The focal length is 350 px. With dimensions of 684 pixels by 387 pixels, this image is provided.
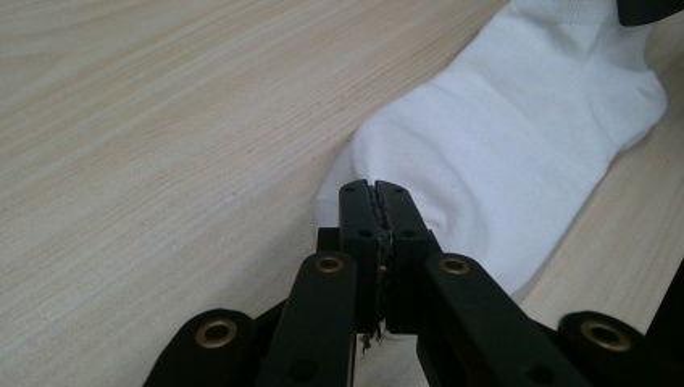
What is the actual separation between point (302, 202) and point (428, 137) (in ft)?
0.19

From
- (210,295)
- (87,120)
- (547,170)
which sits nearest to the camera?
(210,295)

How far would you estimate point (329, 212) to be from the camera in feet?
0.41

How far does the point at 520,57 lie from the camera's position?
0.548ft

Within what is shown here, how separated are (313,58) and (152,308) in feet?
0.41

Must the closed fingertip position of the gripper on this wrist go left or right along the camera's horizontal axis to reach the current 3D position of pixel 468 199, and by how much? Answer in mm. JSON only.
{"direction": "right", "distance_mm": 38}

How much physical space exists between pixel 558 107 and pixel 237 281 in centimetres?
16.1

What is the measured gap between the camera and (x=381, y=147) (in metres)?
0.13

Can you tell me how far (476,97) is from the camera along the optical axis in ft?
0.52

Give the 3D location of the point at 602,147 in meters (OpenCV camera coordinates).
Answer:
(0.124, -0.022, 0.166)

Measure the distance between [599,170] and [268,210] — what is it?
0.15 meters

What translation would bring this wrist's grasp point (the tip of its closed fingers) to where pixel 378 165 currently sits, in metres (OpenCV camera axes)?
(0.004, -0.018, 0.015)

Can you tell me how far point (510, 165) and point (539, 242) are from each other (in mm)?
36

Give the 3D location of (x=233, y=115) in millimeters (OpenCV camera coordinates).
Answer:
(-46, -33, 147)

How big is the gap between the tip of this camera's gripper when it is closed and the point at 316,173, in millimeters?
37

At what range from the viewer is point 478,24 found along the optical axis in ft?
0.65

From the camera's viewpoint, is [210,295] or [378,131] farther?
[378,131]

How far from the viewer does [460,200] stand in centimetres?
12.8

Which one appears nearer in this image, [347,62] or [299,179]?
[299,179]

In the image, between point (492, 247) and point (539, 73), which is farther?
point (539, 73)

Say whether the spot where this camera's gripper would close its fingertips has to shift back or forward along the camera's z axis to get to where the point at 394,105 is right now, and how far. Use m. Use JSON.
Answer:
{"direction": "forward", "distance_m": 0.041}

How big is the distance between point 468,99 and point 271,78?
9.0 cm

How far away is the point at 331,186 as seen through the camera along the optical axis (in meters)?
0.13

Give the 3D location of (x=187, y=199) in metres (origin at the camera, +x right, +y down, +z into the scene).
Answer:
(-0.056, 0.002, 0.128)

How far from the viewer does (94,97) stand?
14.1 centimetres

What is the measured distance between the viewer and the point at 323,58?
0.554 feet

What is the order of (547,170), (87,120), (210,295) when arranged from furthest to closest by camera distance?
1. (547,170)
2. (87,120)
3. (210,295)
